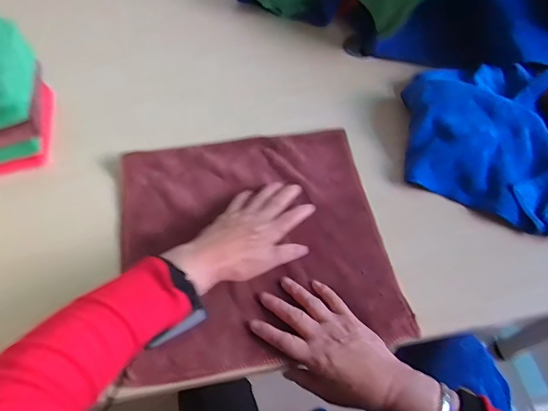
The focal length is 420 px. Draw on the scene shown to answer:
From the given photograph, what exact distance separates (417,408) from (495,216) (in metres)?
0.289

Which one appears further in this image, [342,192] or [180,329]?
[342,192]

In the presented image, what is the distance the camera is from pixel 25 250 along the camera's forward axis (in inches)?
25.06

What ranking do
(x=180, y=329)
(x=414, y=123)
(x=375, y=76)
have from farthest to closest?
(x=375, y=76), (x=414, y=123), (x=180, y=329)

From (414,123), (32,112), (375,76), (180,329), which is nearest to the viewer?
(180,329)

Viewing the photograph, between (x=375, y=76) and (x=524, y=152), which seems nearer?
(x=524, y=152)

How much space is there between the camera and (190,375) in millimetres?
436

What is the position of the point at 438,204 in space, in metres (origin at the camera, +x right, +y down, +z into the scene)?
(0.231, -0.001, 0.588)

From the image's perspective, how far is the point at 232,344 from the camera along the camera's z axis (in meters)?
0.457

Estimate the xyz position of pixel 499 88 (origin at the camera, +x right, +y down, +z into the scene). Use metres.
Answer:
(0.343, -0.178, 0.639)

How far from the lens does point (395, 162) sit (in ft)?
2.004

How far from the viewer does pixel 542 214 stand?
1.841 ft

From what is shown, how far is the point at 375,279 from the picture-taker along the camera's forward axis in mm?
502

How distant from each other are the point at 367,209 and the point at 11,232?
52.9cm

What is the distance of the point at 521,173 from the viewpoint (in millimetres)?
576

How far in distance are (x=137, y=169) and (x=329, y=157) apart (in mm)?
270

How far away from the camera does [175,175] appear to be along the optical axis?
575mm

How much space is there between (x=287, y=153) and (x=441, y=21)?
0.393 metres

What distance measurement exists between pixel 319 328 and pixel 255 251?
0.355ft

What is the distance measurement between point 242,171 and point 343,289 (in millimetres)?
211

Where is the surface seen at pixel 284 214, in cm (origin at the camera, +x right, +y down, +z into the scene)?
(1.3, 1.1, 50.2)

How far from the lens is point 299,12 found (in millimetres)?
767

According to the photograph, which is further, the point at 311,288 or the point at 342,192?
the point at 342,192
